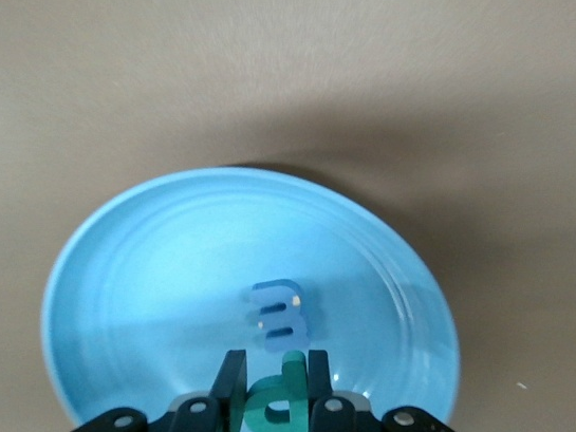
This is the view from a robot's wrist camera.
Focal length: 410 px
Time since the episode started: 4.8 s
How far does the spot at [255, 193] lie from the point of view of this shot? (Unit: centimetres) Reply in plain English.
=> From the viewpoint of this photo, the spot at [255, 193] is 18.4 cm away.
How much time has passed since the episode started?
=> 4.8 seconds
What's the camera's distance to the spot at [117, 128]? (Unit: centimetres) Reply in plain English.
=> Seen from the camera, the spot at [117, 128] lies at a depth of 19.2 cm.
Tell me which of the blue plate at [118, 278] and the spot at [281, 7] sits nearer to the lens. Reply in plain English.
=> Weighing the blue plate at [118, 278] against the spot at [281, 7] for camera distance, the nearer is the spot at [281, 7].
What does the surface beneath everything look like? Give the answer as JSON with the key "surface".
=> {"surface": "plain beige-brown surface"}
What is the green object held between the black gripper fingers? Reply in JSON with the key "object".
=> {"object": "toy letter"}
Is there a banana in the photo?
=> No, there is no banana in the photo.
